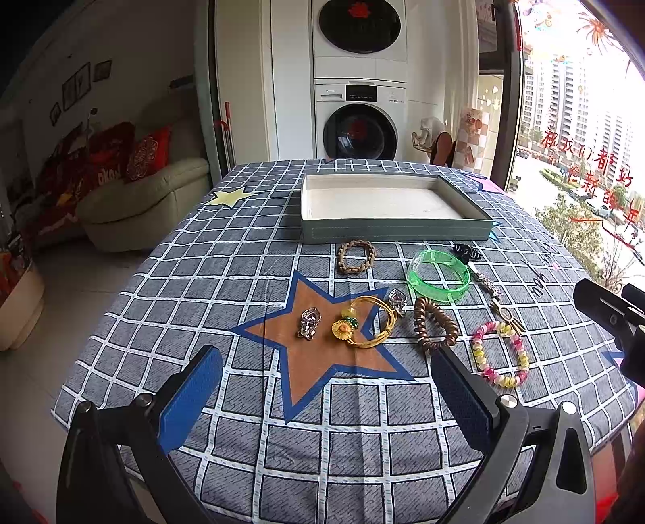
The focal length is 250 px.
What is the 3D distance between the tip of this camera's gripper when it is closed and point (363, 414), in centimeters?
7.7

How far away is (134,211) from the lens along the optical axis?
1.002 metres

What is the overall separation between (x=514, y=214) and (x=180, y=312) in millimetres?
623

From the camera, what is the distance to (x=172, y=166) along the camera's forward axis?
1.024 metres

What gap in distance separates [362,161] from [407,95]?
1120 mm

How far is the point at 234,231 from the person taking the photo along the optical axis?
362 millimetres

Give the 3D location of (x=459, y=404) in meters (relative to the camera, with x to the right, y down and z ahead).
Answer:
(0.050, 0.048, 0.074)

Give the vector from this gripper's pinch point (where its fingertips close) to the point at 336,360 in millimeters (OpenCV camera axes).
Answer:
(9, 34, 64)

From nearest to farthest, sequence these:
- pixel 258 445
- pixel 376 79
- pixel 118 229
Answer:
pixel 258 445 → pixel 118 229 → pixel 376 79

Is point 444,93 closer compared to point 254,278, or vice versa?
point 254,278

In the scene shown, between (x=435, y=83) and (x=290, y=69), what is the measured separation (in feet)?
3.151

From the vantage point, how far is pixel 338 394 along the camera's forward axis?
0.564 feet

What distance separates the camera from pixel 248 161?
1.247 m

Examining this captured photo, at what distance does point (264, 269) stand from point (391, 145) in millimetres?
1330

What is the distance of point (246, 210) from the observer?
41.9cm

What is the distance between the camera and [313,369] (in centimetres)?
18.9

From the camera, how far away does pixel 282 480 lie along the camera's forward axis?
0.119 metres

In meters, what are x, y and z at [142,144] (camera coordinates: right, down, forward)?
(-1.303, -0.930, 1.227)

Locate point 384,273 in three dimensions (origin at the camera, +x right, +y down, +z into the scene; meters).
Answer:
(0.067, -0.002, 0.276)

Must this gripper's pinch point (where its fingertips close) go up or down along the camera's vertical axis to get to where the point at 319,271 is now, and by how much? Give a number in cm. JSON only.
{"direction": "up", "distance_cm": 4.0}

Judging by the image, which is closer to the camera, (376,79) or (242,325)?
(242,325)

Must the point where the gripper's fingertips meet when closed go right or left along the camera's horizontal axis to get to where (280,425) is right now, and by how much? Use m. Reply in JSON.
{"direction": "left", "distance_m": 0.031}

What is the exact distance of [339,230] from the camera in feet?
1.020

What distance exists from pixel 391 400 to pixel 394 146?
143.6 cm

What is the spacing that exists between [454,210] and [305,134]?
1.382 m

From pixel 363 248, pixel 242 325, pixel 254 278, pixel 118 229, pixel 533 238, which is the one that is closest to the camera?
pixel 242 325

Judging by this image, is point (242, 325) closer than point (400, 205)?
Yes
